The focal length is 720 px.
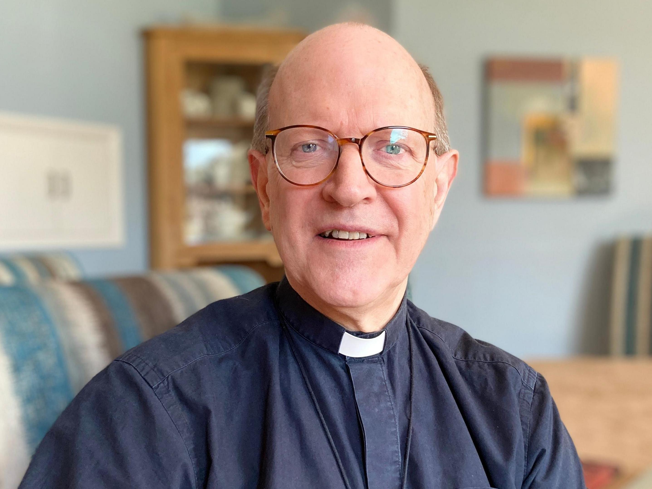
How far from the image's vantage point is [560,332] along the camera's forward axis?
3.27 m

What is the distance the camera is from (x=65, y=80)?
3422 mm

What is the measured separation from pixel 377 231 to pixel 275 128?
0.13 metres

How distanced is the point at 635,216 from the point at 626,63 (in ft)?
2.32

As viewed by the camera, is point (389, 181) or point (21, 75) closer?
point (389, 181)

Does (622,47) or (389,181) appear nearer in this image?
(389,181)

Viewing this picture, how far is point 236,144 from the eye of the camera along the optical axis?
12.2 feet

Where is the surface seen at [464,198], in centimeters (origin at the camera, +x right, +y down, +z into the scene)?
(61, -20, 321)

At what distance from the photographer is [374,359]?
70 centimetres

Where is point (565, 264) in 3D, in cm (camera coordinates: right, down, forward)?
(110, 9, 334)

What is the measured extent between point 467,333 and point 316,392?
160mm

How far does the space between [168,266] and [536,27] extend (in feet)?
6.87

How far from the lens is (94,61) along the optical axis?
3.55m

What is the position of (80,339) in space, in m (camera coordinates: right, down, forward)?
(-0.34, 0.13, 0.98)

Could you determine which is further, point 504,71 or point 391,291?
point 504,71

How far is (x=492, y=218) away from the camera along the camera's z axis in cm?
324

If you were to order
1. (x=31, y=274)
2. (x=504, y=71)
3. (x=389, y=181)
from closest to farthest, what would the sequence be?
(x=389, y=181), (x=31, y=274), (x=504, y=71)

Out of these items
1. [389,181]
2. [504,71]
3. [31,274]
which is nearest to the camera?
[389,181]

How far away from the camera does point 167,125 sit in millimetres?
3630

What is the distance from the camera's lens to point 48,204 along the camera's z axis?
3393 mm

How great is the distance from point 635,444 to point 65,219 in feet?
9.49

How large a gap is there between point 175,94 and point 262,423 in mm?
3181

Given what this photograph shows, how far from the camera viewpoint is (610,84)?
3.29 metres
